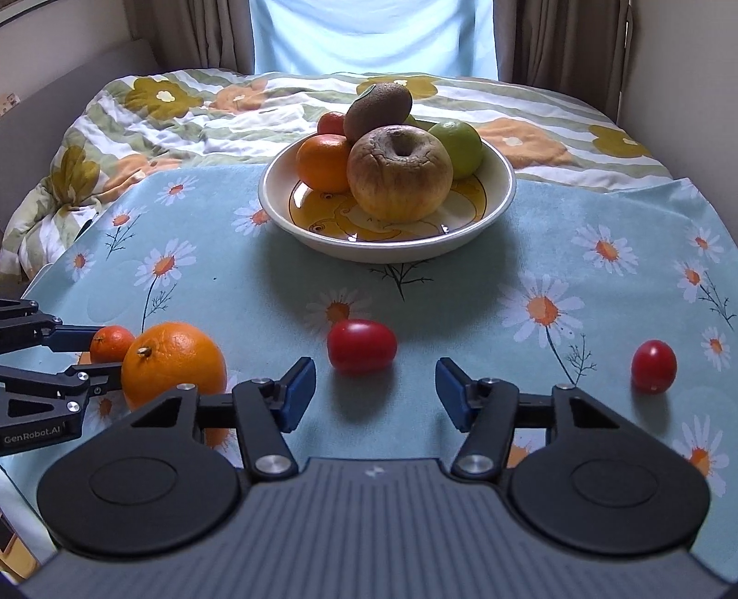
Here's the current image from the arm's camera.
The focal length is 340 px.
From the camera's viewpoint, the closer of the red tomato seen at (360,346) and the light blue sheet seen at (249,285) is the red tomato.
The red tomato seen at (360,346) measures 0.035 metres across.
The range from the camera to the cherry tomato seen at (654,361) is 0.139 metres.
